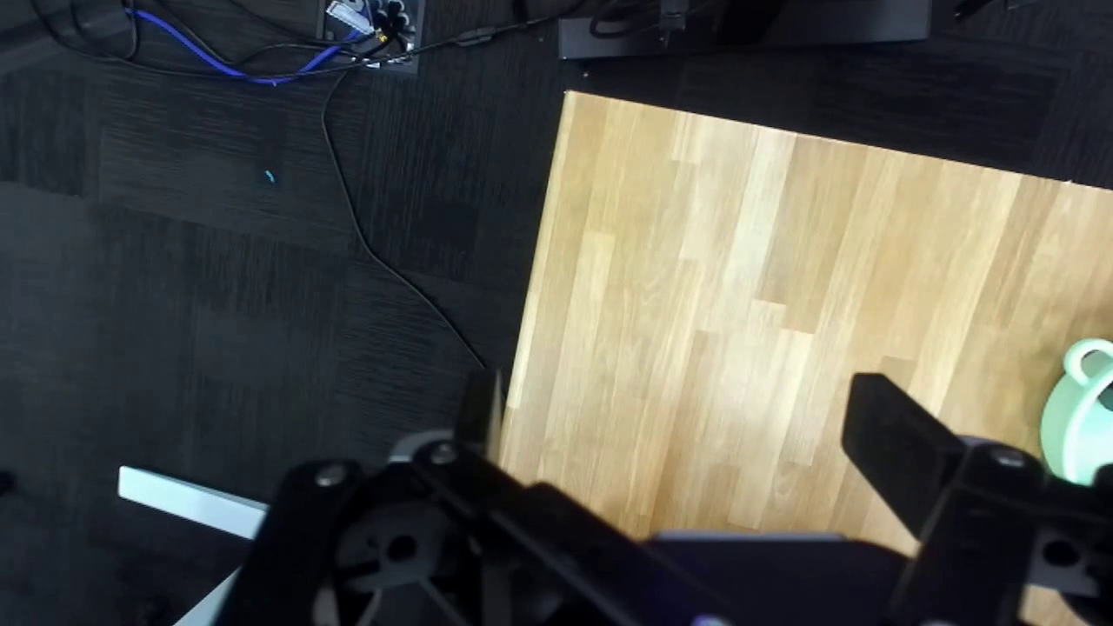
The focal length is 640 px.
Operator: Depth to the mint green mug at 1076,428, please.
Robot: 0.466 m
